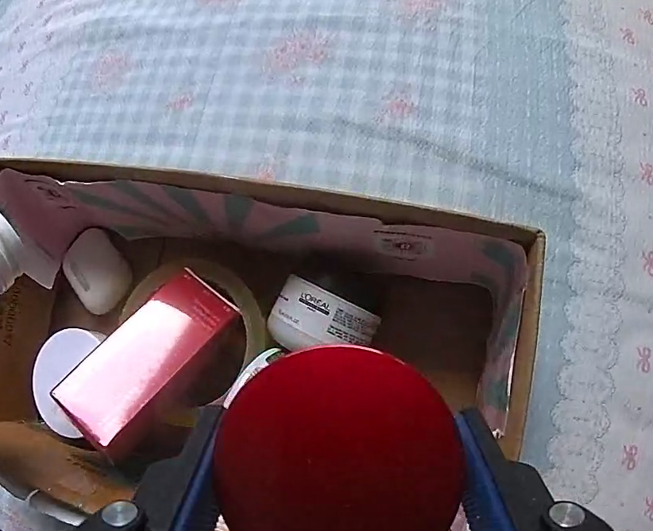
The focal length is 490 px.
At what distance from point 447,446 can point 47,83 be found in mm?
470

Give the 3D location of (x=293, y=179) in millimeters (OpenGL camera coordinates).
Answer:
(-21, 56, -314)

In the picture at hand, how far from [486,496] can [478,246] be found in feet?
0.473

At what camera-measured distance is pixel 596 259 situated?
0.875 ft

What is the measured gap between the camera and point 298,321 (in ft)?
0.789

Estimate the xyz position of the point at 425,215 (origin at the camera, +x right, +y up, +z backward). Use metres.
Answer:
(0.041, 0.021, -0.198)

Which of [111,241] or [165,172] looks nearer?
[165,172]

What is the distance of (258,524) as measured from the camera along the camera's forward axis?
0.085m

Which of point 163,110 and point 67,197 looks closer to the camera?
point 67,197

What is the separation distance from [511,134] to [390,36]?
0.375ft

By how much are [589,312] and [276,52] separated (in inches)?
11.09

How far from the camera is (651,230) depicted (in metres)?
0.262

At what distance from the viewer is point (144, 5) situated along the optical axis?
38.6 cm

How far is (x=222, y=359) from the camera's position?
0.255 metres

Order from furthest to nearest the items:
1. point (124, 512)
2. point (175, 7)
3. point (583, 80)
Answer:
point (175, 7)
point (583, 80)
point (124, 512)

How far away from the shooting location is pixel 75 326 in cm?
31.2

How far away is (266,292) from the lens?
0.294 meters

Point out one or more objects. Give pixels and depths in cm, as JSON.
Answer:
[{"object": "red-lidded jar", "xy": [334, 465], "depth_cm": 8.7}, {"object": "bed", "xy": [418, 32], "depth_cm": 32.2}, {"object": "cardboard box", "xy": [529, 310], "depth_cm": 17.9}]
